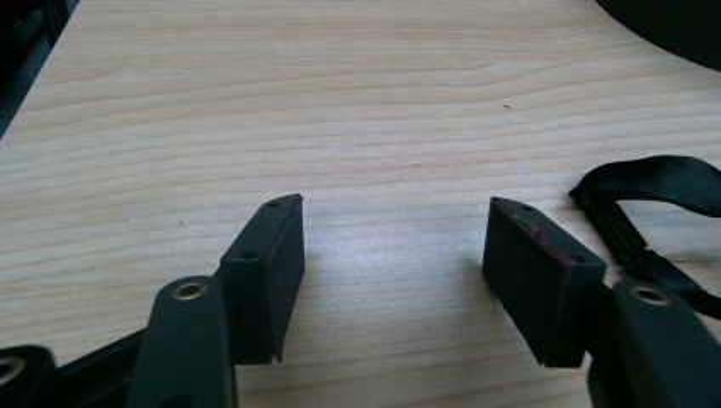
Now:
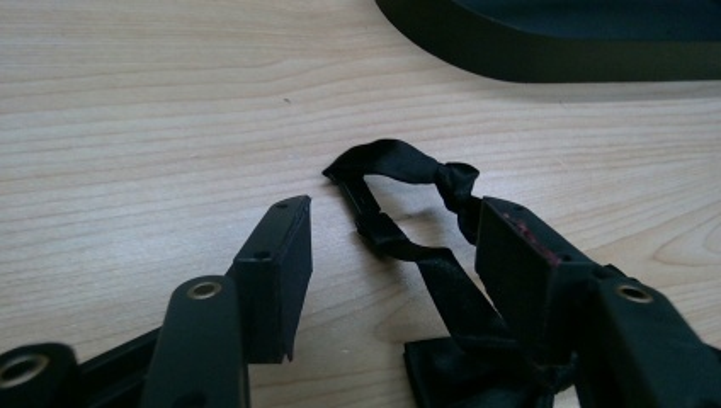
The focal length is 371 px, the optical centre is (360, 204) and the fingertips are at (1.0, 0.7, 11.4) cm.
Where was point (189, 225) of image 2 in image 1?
[415, 242]
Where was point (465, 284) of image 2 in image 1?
out of view
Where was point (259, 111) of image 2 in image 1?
[477, 117]
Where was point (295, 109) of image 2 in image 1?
[517, 117]
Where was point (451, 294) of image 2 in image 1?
out of view
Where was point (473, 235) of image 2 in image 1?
out of view
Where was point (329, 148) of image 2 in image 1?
[563, 164]
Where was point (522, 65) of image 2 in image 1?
out of view
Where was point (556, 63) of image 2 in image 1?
out of view
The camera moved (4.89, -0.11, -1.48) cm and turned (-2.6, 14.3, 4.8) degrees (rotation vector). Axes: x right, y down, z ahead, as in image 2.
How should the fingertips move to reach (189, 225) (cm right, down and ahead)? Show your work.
Same point in image 1: (415, 242)
Lens distortion: small
Corrected for the turn = (415, 242) rotated by (2.6, -14.3, -4.8) degrees = (324, 224)
Parallax in x = 324 − 189 = 135 px
Pixels from centre = 324 − 360 = -36 px
Depth = (focal length × move right − pixels from centre × move ahead) ÷ parallax = (371 × 4.89 − (-36) × (-1.48)) ÷ 135 = (1814.19 − 53.28) ÷ 135 = 1760.91 ÷ 135 = 13.0 cm
Right of the camera = (x − centre x) × depth ÷ focal length = (189 − 360) × 13.0 ÷ 371 = -6.0 cm
Down from the camera = (y − centre y) × depth ÷ focal length = (225 − 204) × 13.0 ÷ 371 = 0.7 cm
From the fingertips = (right, down, depth) − fingertips = (-6.0, 0.7, 13.0) − (1.0, 0.7, 11.4) = (-7.0, 0.0, 1.6) cm
Between the fingers? no
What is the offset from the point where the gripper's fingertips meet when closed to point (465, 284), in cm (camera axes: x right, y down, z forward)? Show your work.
Same point in image 1: out of view, so can't triangulate
Depth ≈ 10.3 cm
Right of the camera = (x − centre x) × depth ÷ focal length = (465 − 360) × 10.3 ÷ 371 = 2.9 cm
Down from the camera = (y − centre y) × depth ÷ focal length = (284 − 204) × 10.3 ÷ 371 = 2.2 cm
From the fingertips = (right, down, depth) − fingertips = (2.9, 2.2, 10.3) − (1.0, 0.7, 11.4) = (1.9, 1.5, -1.1) cm
Between the fingers? maybe
